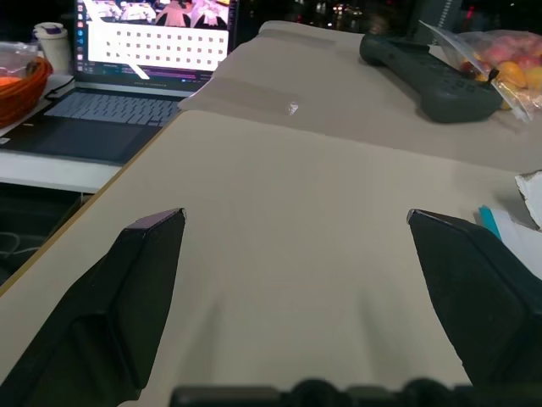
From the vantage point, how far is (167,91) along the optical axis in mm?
630

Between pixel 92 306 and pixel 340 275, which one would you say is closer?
pixel 92 306

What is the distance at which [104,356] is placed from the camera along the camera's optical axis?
0.207 ft

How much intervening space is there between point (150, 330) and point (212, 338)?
0.087 meters

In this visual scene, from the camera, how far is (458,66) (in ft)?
1.247

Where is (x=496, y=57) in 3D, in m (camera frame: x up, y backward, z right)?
(0.166, -0.374, 0.257)

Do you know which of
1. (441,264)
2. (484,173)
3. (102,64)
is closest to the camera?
(441,264)

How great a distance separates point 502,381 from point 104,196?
0.231 m

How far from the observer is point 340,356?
0.493ft

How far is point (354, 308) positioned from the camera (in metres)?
0.168

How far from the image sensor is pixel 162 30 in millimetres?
643

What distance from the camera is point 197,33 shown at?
646 millimetres

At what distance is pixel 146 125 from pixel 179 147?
0.873 ft

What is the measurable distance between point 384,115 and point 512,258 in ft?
0.973

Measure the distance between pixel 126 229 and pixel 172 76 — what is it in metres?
0.643

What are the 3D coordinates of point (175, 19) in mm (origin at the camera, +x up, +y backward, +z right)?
(356, -641, -184)

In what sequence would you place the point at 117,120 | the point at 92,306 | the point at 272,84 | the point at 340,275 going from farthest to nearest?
the point at 117,120 > the point at 272,84 > the point at 340,275 > the point at 92,306

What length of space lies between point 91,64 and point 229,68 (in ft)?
1.241

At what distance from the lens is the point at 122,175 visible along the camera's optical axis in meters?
0.246

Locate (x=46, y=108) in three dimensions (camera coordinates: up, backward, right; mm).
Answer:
(153, -530, -361)

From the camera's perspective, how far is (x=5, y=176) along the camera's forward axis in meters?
0.388

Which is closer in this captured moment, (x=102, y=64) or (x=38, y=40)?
(x=102, y=64)

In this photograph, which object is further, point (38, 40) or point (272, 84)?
point (38, 40)
